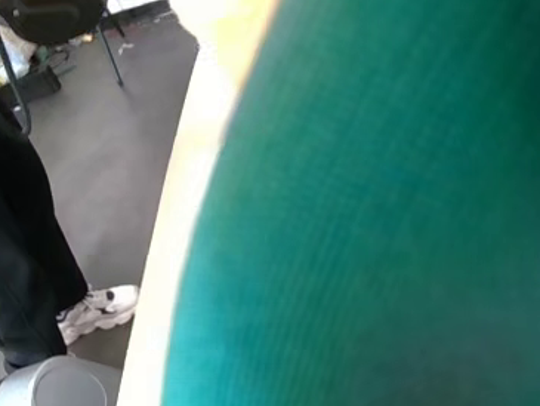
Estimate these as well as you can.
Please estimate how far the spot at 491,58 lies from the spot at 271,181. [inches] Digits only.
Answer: 0.8
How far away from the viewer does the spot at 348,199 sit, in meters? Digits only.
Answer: 0.048
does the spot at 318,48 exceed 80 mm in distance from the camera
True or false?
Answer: false
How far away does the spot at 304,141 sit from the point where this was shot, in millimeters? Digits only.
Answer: 47
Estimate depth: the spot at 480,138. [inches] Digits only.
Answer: 1.9
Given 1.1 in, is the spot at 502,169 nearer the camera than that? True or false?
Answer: false
